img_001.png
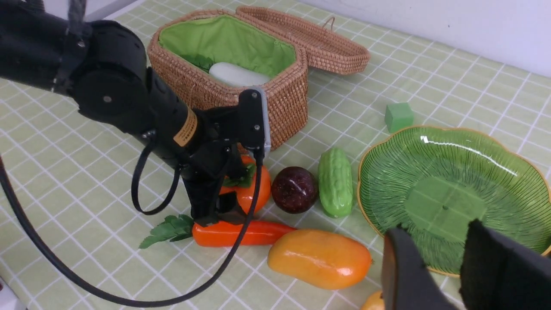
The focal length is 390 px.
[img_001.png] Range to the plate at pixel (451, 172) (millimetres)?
588mm

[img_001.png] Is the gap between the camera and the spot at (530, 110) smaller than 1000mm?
yes

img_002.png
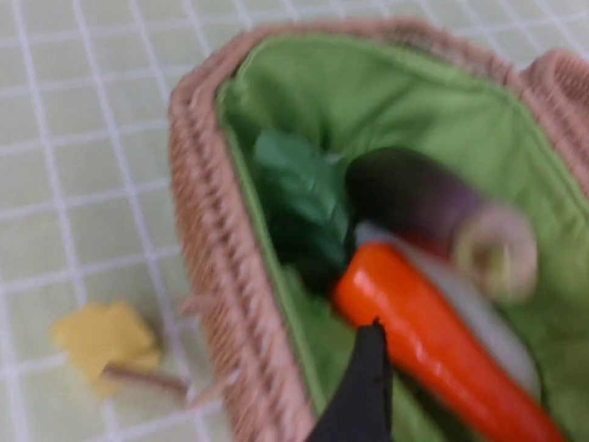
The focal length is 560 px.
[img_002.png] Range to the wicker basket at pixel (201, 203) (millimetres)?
214mm

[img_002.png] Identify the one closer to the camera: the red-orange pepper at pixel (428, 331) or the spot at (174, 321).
the red-orange pepper at pixel (428, 331)

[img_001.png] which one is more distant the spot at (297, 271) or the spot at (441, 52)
the spot at (441, 52)

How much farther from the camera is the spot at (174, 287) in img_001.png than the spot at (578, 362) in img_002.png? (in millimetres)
248mm

